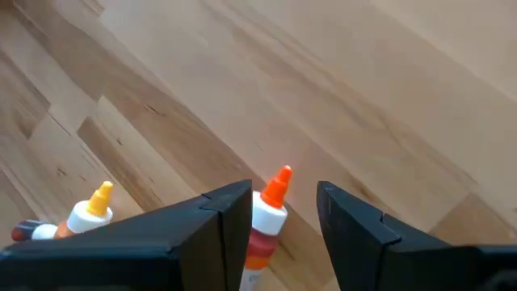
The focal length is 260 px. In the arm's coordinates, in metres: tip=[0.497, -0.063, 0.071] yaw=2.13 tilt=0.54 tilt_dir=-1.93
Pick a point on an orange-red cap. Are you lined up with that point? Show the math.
Orange-red cap: at (271, 202)
Where the gripper would land: (316, 179)
Gap right in the picture: about -0.024 m
Gap up in the picture: about -0.013 m
Picture right, in the arm's axes = (cos(yaw), sin(yaw)) = (cos(2.13), sin(2.13)) = (-0.531, 0.848)
Picture up, in the arm's axes = (-sin(yaw), cos(yaw)) = (-0.848, -0.531)
Move = gap right * picture right + gap up * picture up = -0.024 * (-0.531, 0.848) + (-0.013) * (-0.848, -0.531) = (0.024, -0.013) m
Target = tip + move = (0.497, -0.063) + (0.024, -0.013) = (0.521, -0.076) m
Length of the move = sqrt(0.024^2 + (-0.013)^2) = 0.027 m
Lined up (within 0.02 m)? 0.027 >= 0.02, so no
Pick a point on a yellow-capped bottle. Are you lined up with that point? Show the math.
Yellow-capped bottle: at (92, 205)
Where the gripper would land: (316, 179)
Gap right in the picture: about -0.166 m
Gap up in the picture: about -0.021 m
Picture right, in the arm's axes = (cos(yaw), sin(yaw)) = (cos(2.13), sin(2.13)) = (-0.531, 0.848)
Picture up, in the arm's axes = (-sin(yaw), cos(yaw)) = (-0.848, -0.531)
Move = gap right * picture right + gap up * picture up = -0.166 * (-0.531, 0.848) + (-0.021) * (-0.848, -0.531) = (0.106, -0.130) m
Target = tip + move = (0.497, -0.063) + (0.106, -0.130) = (0.603, -0.193) m
Length of the move = sqrt(0.106^2 + (-0.130)^2) = 0.168 m
Lined up (within 0.02 m)? 0.168 >= 0.02, so no
